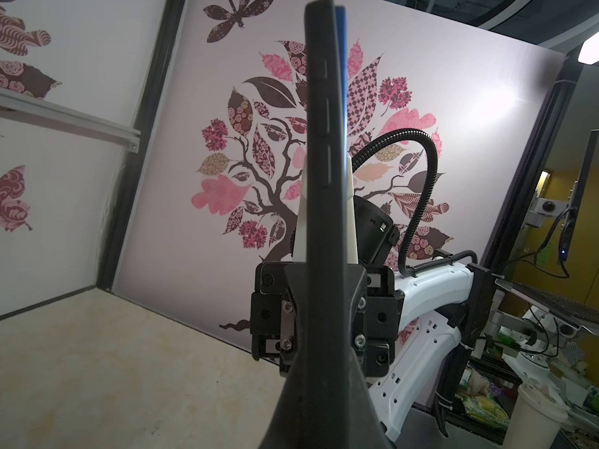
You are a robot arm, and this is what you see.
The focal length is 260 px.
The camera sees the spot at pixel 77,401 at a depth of 48.2 cm.
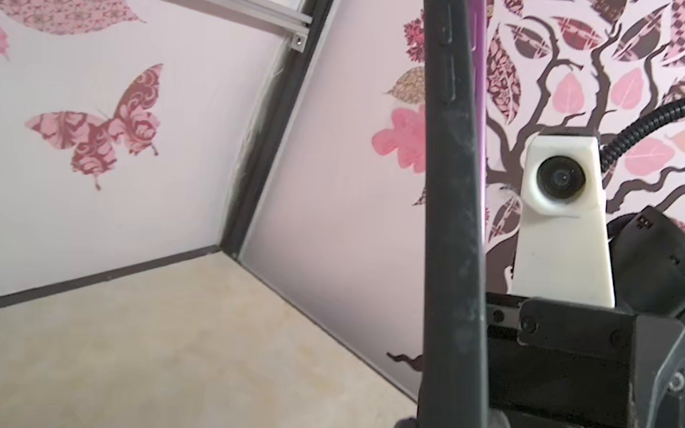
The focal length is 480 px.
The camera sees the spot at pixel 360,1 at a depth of 84.5 cm.
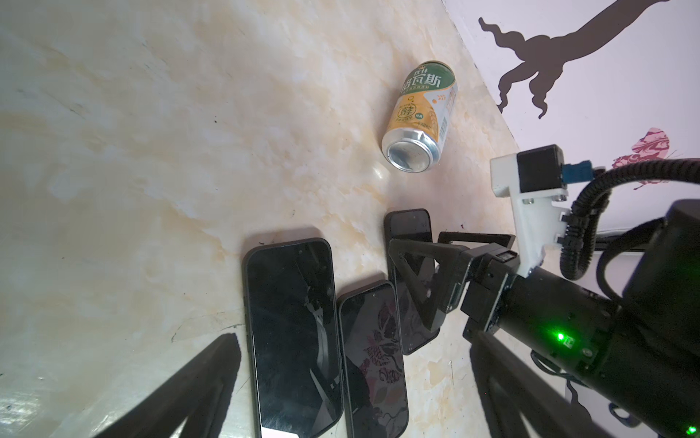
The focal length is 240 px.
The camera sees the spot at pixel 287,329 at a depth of 19.1 cm.
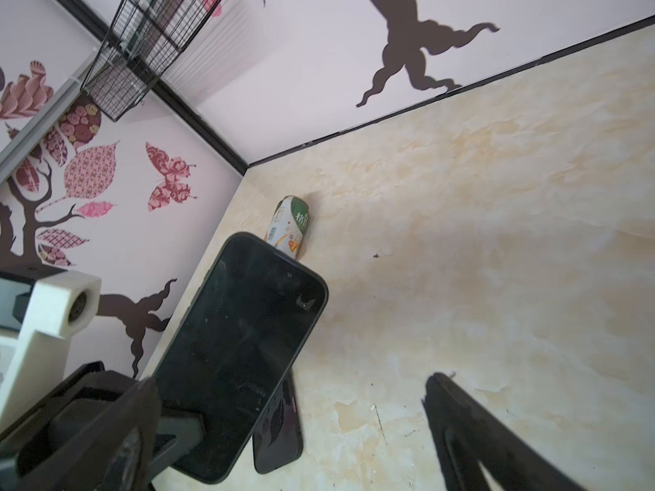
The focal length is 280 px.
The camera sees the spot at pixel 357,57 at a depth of 52.8 cm.
